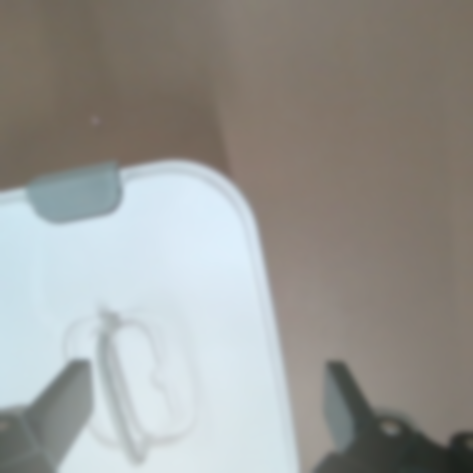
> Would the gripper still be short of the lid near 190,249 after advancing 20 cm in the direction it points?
No
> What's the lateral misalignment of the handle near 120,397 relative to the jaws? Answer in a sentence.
With respect to the gripper tips, the lateral displacement of the handle near 120,397 is 7.6 cm to the left.
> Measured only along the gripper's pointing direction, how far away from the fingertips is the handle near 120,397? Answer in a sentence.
The forward offset of the handle near 120,397 from the gripper's fingertips along the gripper's pointing direction is 13.0 cm.
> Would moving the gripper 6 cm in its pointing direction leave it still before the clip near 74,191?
Yes
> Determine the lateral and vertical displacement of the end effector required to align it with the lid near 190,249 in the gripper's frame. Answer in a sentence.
The planar move that aligns the end effector with the lid near 190,249 is 2.0 cm to the left and 4.0 cm up.
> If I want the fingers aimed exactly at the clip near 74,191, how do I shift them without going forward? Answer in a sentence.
The planar move that aligns the end effector with the clip near 74,191 is 9.7 cm to the left and 8.1 cm up.
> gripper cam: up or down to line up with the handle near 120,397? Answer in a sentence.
In the camera picture, the vertical way to aim at the handle near 120,397 is down.
